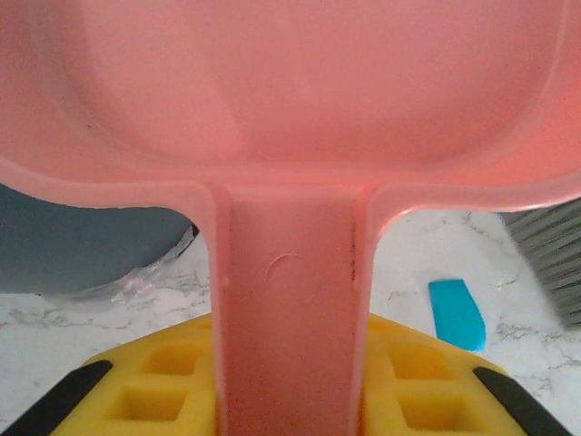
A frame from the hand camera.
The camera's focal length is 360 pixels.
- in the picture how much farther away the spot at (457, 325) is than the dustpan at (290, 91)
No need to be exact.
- I'd say 198 mm.
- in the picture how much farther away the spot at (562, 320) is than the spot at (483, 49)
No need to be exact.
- I'd say 202 mm.
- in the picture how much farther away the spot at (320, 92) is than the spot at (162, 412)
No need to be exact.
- I'd say 29 mm.
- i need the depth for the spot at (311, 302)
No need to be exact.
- About 57 mm from the camera.
